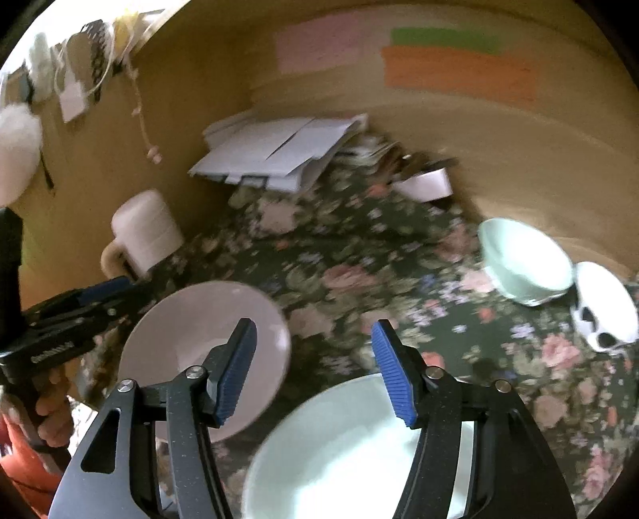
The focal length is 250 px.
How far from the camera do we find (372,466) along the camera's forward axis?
0.442 feet

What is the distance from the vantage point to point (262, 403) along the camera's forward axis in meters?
0.142

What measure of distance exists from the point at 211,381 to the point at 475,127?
364 mm

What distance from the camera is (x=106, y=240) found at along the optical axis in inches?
10.12

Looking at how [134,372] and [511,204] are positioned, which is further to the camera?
[511,204]

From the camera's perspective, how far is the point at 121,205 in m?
0.261

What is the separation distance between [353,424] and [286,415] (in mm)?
58

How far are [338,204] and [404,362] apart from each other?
222 mm

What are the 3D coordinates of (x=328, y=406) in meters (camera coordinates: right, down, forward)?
(0.011, 0.102, 0.157)

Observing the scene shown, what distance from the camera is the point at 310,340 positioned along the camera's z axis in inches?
9.31

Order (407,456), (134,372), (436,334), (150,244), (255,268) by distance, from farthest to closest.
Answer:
(255,268) → (150,244) → (436,334) → (134,372) → (407,456)

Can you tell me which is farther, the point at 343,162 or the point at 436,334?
the point at 343,162

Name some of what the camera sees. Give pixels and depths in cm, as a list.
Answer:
- mint bowl [523, 264]: 25.2 cm
- pink plate [187, 331]: 22.6 cm
- mint plate [339, 451]: 14.8 cm

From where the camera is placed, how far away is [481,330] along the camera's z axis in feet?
0.664

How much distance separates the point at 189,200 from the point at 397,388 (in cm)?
38.1

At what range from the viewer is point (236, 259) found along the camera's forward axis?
1.144 ft

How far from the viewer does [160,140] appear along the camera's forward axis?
0.907ft

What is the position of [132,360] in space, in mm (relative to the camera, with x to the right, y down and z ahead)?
(-166, 89, 171)
